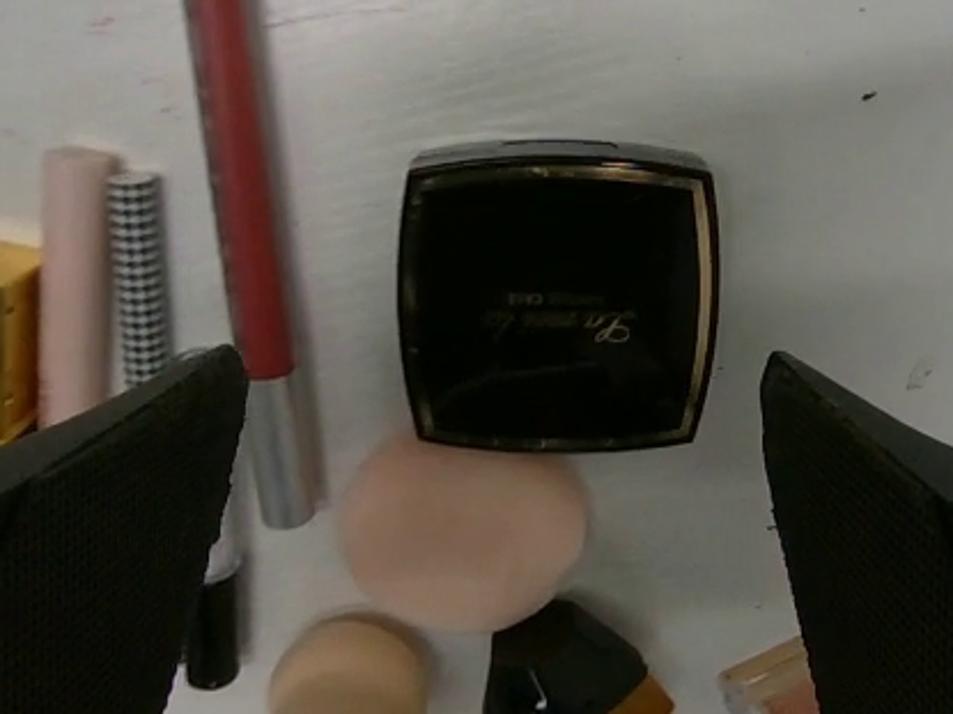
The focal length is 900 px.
Which side of the frame, right or left, would you cut away to lose the compact while keeping the palette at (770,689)? left
If the palette were nudged slightly to the right from the camera's view, would the palette and the compact end up closer together or further apart? further apart
